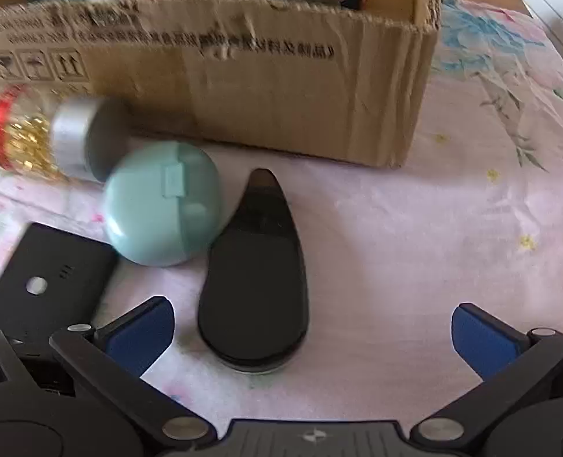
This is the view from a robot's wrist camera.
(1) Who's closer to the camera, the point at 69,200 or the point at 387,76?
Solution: The point at 387,76 is closer.
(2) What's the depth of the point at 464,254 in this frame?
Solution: The point at 464,254 sits about 17 cm away.
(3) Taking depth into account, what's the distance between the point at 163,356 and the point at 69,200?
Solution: Just about 9 cm.
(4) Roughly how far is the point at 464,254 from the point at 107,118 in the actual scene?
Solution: About 17 cm, straight-line.
